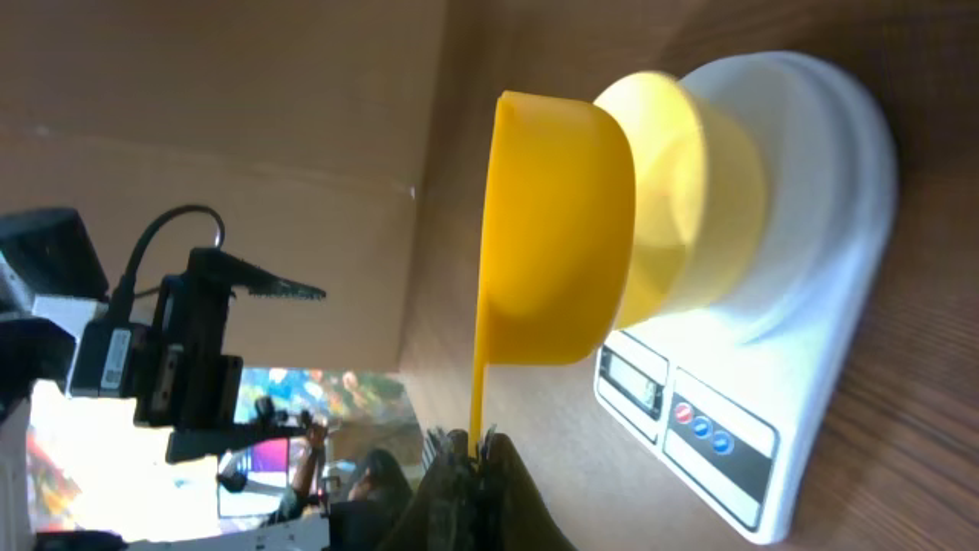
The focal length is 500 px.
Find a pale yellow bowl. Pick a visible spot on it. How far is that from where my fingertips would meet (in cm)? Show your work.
Where the fingertips would meet: at (484, 457), depth ≈ 9.5 cm
Pale yellow bowl: at (701, 189), depth ≈ 18.1 cm
Ahead = object depth - fingertip depth = 18.1 - 9.5 = 8.6 cm
Right of the fingertips ≈ 7.9 cm
Down from the fingertips ≈ -6.6 cm
Total distance = √(ahead² + right² + down²) = √(8.6² + 7.9² + (-6.6)²) = 13.4 cm
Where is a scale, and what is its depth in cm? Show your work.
Pixel: (719, 374)
Opposite edges: (685, 483), (815, 58)
Size in the image = √((815 - 685)² + (483 - 58)²) = 444 px
Actual size ≈ 21.7 cm
Depth = focal length × actual size / size in the image = 500 × 21.7 / 444 = 24.4 cm
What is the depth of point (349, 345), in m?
1.03
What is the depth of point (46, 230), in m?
0.32
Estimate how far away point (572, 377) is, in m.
0.41
